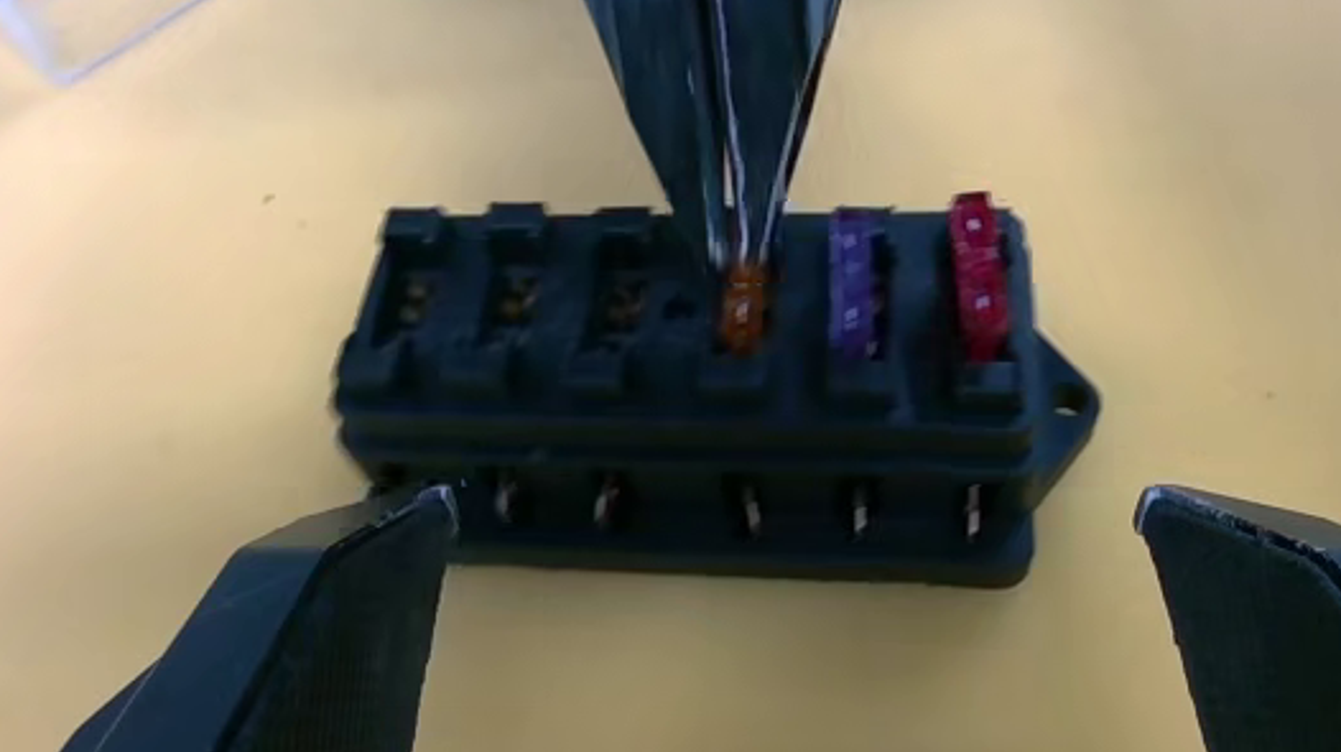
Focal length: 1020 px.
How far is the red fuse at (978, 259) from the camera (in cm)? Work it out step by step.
True size ≈ 2.1 cm
Edge pixels: (971, 192), (989, 359)
Size in the image = √((989 − 971)² + (359 − 192)²) = 168 px
Distance from the camera = focal length × true size ÷ size in the image = 1020 × 2.1 ÷ 168 = 12.8 cm
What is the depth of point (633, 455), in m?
0.127
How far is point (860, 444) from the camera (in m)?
0.121
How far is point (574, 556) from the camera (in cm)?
13.9
